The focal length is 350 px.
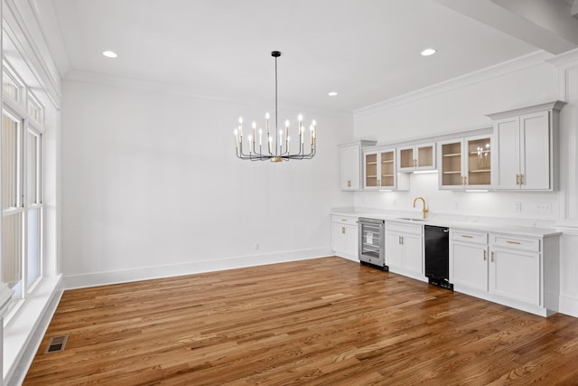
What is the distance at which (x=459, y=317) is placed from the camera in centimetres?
368

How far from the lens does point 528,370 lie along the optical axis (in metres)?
2.65

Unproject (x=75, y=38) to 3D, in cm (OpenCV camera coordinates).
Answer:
(-231, -167, 375)

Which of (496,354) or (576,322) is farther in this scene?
(576,322)

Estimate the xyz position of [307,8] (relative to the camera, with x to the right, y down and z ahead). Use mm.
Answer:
(167, -1658, 3115)

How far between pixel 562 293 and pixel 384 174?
10.1 feet

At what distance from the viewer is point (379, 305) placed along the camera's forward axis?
13.4 ft

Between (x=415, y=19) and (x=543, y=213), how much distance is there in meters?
2.76

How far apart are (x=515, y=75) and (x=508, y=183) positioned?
1.43 metres

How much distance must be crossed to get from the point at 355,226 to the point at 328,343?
11.2 feet

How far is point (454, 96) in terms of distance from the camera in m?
5.19

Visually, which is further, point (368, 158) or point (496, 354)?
point (368, 158)

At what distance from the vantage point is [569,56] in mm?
3811

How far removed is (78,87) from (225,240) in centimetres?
313

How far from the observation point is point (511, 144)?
4.15 meters

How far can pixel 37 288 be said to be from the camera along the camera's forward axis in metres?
3.92

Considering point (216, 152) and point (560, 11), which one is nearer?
point (560, 11)

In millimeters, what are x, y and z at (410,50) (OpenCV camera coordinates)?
(1412, -1658, 4023)

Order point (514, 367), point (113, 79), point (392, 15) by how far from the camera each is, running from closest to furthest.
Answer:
1. point (514, 367)
2. point (392, 15)
3. point (113, 79)

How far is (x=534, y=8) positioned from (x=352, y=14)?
5.21 feet

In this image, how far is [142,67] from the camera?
4.61 meters

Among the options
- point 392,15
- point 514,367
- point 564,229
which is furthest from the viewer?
point 564,229

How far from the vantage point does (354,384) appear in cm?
246
